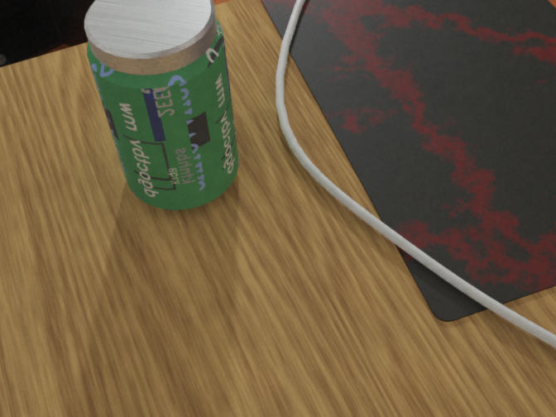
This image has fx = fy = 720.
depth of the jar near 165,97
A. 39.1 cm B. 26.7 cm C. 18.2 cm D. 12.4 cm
A.
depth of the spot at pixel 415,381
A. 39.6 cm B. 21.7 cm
A.
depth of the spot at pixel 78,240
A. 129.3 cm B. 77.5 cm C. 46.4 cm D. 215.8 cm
C.
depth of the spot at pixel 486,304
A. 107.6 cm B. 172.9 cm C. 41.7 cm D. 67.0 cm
C.
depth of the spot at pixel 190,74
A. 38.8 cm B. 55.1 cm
A.
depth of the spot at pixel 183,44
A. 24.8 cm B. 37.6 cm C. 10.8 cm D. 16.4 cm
B.
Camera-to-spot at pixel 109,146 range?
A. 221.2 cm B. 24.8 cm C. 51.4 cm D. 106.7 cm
C.
